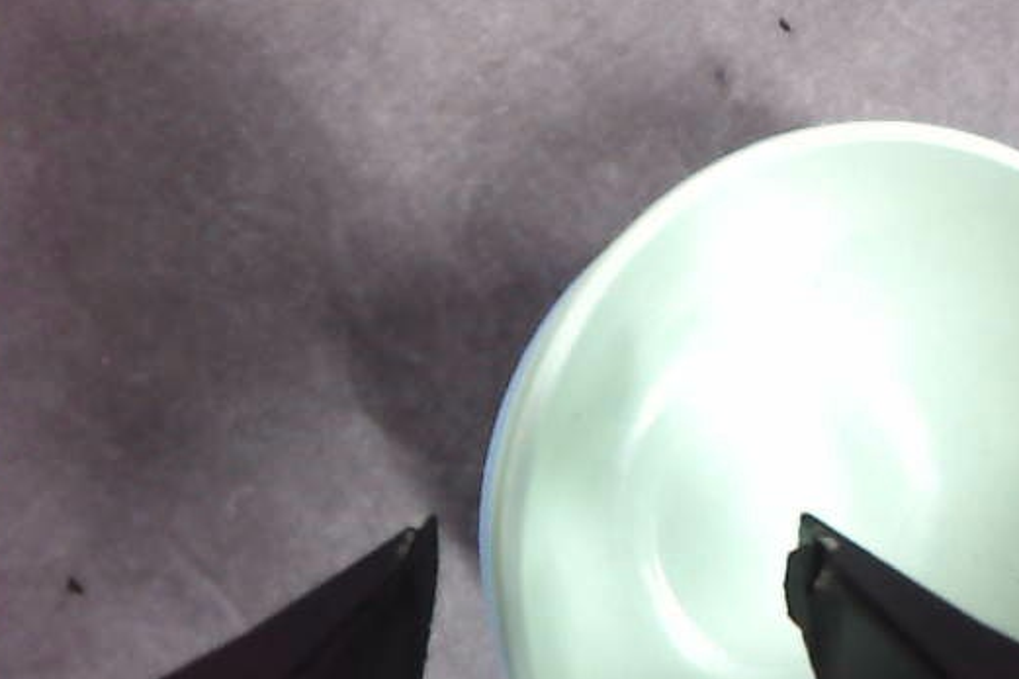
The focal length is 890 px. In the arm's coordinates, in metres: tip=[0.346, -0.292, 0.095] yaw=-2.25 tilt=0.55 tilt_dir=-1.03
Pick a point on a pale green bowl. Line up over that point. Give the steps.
Pale green bowl: at (890, 331)
Where the gripper would land: (564, 537)
Error right in the picture ≈ 0.080 m
Error up in the picture ≈ 0.046 m
Picture right, in the arm's axes = (cos(yaw), sin(yaw)) = (cos(-2.25), sin(-2.25)) = (-0.628, -0.778)
Picture up, in the arm's axes = (-sin(yaw), cos(yaw)) = (0.778, -0.628)
Move = error right * picture right + error up * picture up = 0.080 * (-0.628, -0.778) + 0.046 * (0.778, -0.628) = (-0.014, -0.091) m
New position = tip + move = (0.346, -0.292) + (-0.014, -0.091) = (0.332, -0.383) m
Distance to move = sqrt((-0.014)^2 + (-0.091)^2) = 0.092 m
Already lined up (within 0.02 m)? 0.092 >= 0.02, so no
